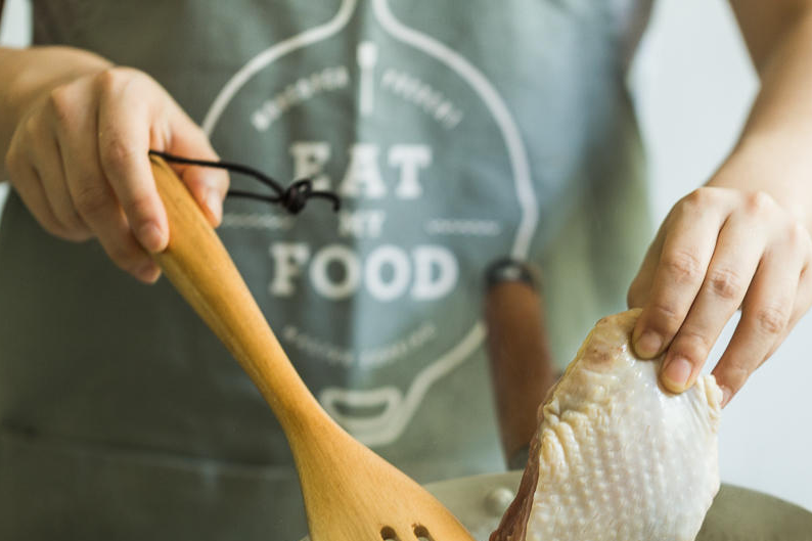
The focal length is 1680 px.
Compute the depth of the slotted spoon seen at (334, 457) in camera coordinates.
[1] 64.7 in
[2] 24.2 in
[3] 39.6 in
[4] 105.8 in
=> [2]
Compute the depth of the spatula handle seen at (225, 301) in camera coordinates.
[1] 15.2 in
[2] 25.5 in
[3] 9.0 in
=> [2]
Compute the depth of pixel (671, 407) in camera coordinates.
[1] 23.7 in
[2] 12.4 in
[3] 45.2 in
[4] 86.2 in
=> [1]
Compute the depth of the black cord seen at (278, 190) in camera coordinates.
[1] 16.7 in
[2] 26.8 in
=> [2]
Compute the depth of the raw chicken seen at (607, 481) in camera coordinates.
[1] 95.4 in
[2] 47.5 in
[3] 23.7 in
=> [3]
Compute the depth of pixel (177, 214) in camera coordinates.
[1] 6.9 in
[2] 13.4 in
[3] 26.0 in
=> [3]
